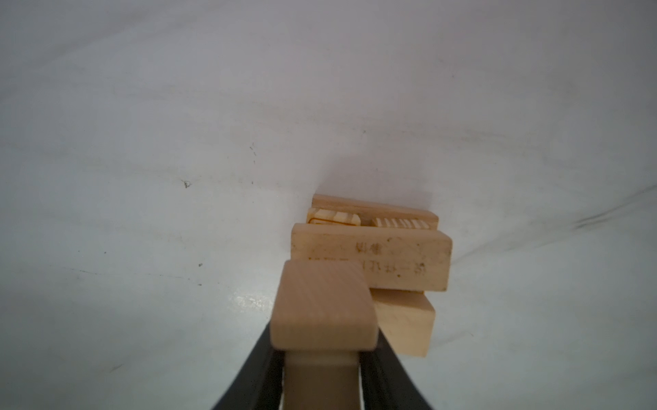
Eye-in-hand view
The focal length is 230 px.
Measured from the camera, the wood block at x=324, y=308 is 0.067 m away.
Straight-line distance, the point at x=439, y=85 to the tower at x=373, y=255: 0.103 m.
In the real scene, the point at x=197, y=199 and the wood block at x=324, y=308 are separated by 0.121 m, point to point.
